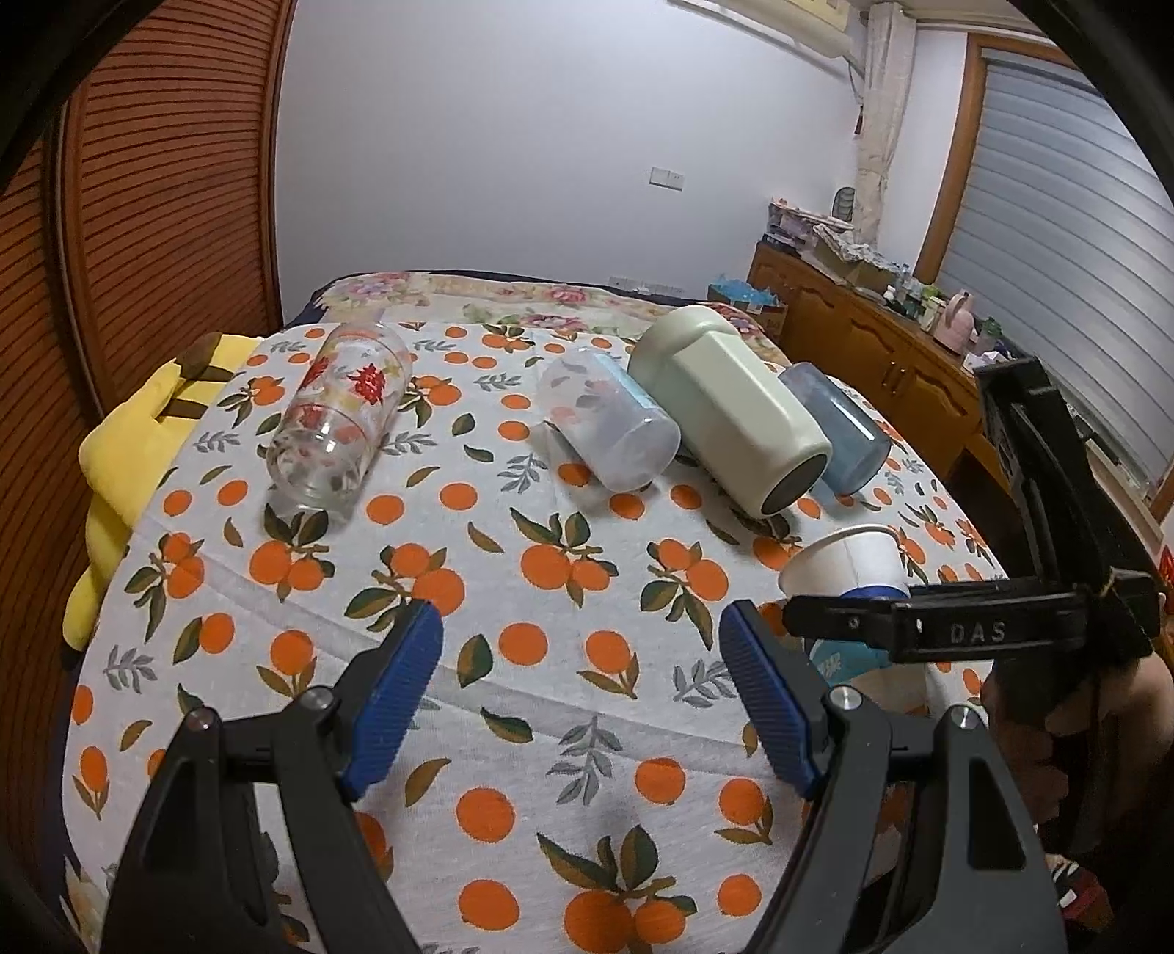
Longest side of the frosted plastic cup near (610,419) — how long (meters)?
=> Roughly 0.097 meters at its longest.
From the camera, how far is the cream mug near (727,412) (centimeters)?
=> Maybe 25.1 centimeters.
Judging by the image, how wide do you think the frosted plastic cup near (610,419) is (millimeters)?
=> Looks like 52 millimeters.
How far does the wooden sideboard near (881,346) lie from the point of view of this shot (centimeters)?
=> Close to 135.3 centimeters.
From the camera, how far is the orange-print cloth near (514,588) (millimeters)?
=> Estimated at 205 millimeters.
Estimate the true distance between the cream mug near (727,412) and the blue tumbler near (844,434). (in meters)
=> Roughly 0.115 meters in a straight line.
